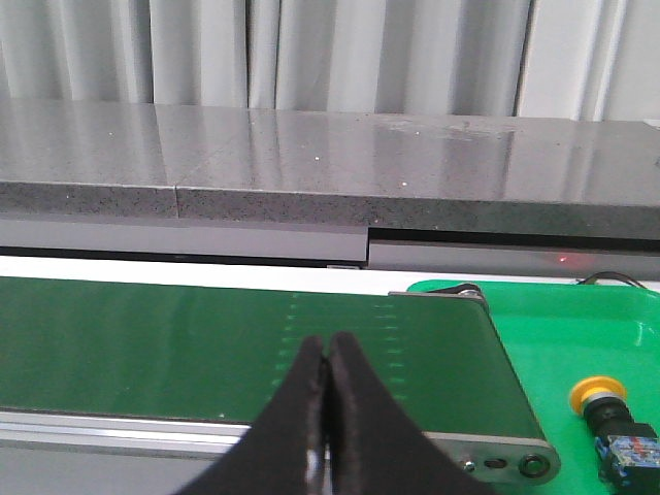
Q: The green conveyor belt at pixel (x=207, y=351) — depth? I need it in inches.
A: The camera is 13.2 inches from the green conveyor belt at pixel (x=207, y=351).
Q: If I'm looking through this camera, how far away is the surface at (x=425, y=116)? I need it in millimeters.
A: The surface at (x=425, y=116) sits about 1110 millimeters away.
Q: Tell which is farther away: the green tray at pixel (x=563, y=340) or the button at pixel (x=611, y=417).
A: I'd go with the green tray.
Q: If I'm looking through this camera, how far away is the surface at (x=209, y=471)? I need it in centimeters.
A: It's roughly 6.6 centimeters from the lens.
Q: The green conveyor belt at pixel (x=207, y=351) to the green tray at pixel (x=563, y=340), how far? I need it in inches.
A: That's roughly 13.1 inches.
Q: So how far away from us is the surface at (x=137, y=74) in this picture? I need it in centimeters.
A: Approximately 112.0 centimeters.
